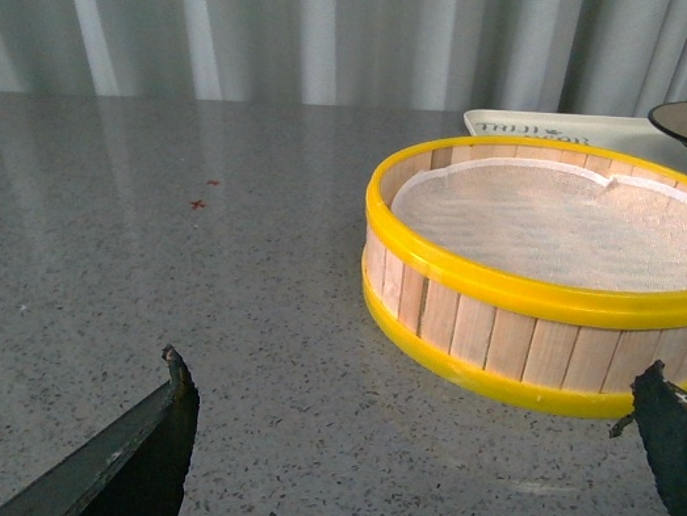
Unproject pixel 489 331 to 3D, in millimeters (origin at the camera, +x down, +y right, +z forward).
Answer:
(32, 64, 225)

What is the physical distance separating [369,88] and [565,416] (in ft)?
1.901

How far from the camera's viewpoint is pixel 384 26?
69.0cm

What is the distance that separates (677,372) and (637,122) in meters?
0.579

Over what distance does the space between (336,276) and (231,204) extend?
140 millimetres

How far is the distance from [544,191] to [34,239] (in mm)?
363

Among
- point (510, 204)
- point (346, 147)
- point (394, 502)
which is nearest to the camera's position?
point (394, 502)

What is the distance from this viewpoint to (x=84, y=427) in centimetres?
22.2

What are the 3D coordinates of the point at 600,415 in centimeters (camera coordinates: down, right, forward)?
(7.1, 11.6, 22.7)

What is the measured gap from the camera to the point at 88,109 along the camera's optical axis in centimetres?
70.8

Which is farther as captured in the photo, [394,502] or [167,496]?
[394,502]

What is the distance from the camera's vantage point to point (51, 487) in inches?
2.69

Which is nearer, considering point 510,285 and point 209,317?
point 510,285

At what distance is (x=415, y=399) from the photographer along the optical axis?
240 millimetres

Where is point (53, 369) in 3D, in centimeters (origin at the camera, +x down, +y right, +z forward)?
(5.4, -14.0, 25.4)

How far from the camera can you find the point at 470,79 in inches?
27.79

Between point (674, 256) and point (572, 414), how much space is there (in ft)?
0.447

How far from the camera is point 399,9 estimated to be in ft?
2.226

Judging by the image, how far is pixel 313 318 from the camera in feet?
0.972

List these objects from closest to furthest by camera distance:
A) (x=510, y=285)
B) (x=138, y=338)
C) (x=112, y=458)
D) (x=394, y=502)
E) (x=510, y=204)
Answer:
(x=112, y=458), (x=394, y=502), (x=510, y=285), (x=138, y=338), (x=510, y=204)

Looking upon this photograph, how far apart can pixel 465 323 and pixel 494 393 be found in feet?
0.120

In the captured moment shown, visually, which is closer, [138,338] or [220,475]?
[220,475]

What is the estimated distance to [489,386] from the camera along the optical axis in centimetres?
23.4
